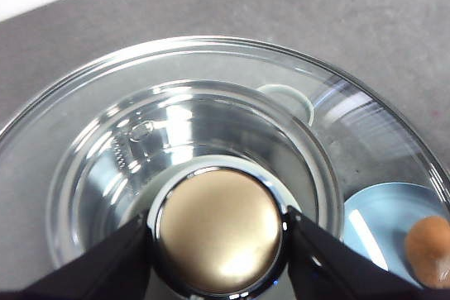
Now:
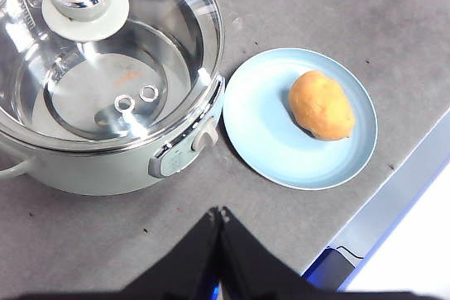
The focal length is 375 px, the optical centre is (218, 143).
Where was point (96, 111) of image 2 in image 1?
hidden
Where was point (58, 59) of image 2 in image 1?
hidden
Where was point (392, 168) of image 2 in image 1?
out of view
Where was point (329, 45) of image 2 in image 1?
hidden
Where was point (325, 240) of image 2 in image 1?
out of view
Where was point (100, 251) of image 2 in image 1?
out of view
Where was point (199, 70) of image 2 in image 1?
hidden
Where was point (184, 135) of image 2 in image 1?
out of view
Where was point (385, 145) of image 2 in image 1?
out of view
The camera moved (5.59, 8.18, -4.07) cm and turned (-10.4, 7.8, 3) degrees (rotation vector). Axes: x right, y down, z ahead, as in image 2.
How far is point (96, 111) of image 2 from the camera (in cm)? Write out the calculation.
Same point in image 1: hidden, so can't triangulate
Depth ≈ 42.3 cm
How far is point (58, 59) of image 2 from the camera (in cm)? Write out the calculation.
Same point in image 1: hidden, so can't triangulate
Depth ≈ 42.8 cm
